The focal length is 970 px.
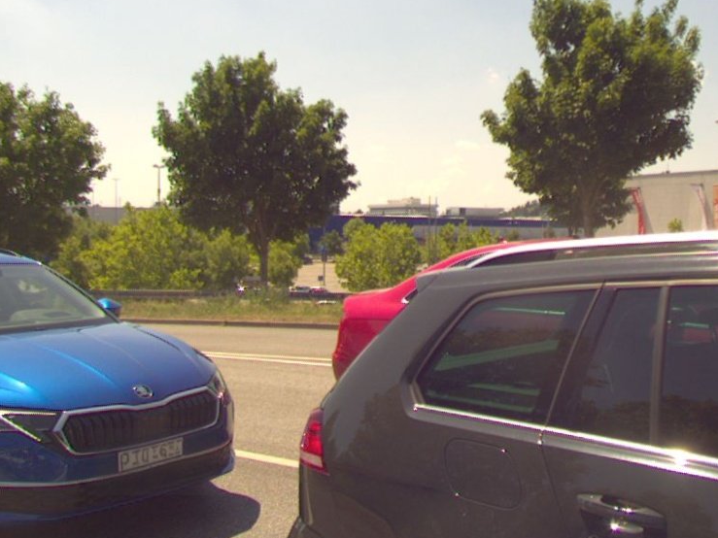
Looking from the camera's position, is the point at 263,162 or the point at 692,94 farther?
the point at 263,162

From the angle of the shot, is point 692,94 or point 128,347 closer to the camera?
point 128,347

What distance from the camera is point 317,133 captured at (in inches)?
1368

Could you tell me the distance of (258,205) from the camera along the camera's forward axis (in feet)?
117

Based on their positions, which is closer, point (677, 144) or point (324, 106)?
point (677, 144)

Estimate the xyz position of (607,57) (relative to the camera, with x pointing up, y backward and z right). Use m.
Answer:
(5.17, -23.79, 6.26)

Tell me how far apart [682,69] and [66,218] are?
1083 inches

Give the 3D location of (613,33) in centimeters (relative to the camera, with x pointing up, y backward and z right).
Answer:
(569, -2347, 631)

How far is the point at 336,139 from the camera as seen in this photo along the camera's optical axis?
3593 centimetres

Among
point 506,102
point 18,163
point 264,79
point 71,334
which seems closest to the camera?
point 71,334

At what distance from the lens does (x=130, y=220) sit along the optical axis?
187ft

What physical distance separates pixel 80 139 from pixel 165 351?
35652 mm

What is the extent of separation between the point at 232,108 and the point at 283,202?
3652 millimetres

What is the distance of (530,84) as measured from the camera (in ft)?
80.6

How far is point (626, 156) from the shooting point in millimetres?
23065

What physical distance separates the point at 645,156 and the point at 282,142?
1399 cm

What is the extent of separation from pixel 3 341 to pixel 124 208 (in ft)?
182

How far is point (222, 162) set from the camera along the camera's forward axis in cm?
3403

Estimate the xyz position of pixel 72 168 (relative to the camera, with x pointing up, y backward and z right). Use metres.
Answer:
(4.06, -40.84, -11.73)

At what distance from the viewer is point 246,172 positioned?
35.2 metres

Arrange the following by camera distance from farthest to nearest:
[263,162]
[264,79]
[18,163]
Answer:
1. [18,163]
2. [264,79]
3. [263,162]

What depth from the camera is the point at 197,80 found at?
1346 inches

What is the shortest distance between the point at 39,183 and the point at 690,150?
26.5 meters
